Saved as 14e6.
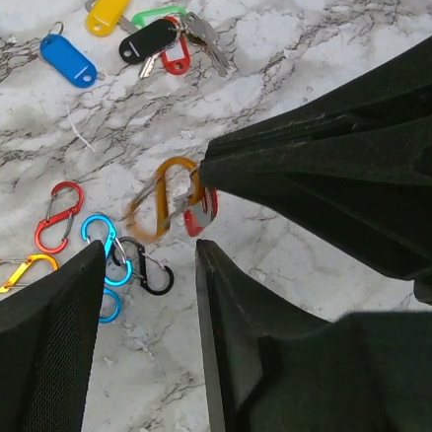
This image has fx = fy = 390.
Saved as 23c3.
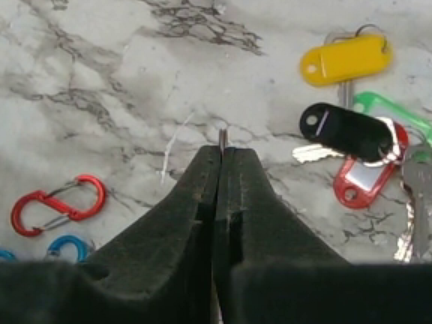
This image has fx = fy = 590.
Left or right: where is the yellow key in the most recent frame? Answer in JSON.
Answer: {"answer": "right"}
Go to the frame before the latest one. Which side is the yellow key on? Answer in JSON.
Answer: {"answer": "left"}
